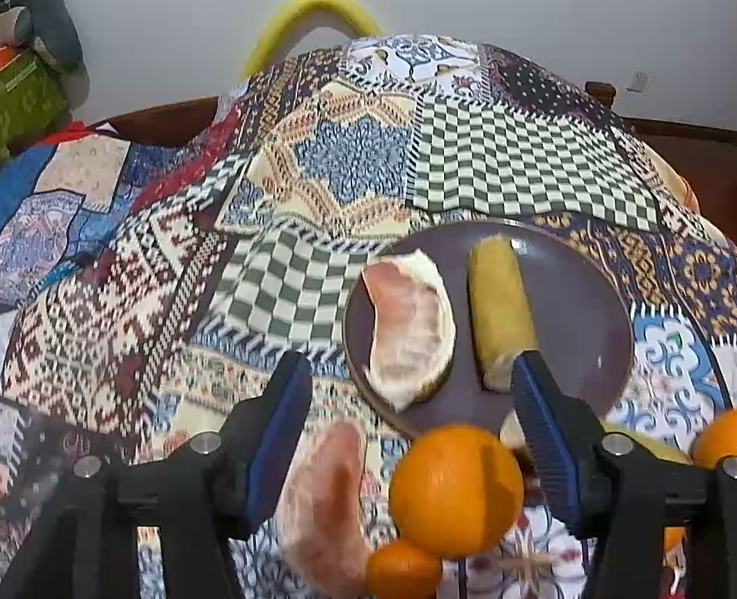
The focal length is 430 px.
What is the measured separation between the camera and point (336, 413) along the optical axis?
24.7 centimetres

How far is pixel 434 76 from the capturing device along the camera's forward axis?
0.492 m

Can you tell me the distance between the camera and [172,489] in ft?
0.222

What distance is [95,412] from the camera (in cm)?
24.0

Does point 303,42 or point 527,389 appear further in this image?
point 303,42

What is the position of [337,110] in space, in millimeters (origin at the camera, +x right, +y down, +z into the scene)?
(-39, -211, 448)

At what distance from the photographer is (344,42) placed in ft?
3.932

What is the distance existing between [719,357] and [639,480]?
0.284m

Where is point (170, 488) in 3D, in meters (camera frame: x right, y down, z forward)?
(-0.037, 0.035, 0.068)

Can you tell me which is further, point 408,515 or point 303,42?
point 303,42

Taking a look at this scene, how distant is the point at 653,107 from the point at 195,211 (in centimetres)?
190.9

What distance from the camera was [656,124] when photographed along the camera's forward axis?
1.487m

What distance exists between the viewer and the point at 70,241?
0.621 metres

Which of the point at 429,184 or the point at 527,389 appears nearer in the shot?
the point at 527,389

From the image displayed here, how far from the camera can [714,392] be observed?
0.739 ft

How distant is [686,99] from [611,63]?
0.510 metres

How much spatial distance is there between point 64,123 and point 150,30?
52.5cm

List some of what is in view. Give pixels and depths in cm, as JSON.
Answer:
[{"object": "dark purple plate", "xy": [587, 318], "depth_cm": 27.2}, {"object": "patchwork cloth", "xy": [342, 165], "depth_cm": 40.9}, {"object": "pomelo wedge", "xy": [413, 335], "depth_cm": 25.7}]
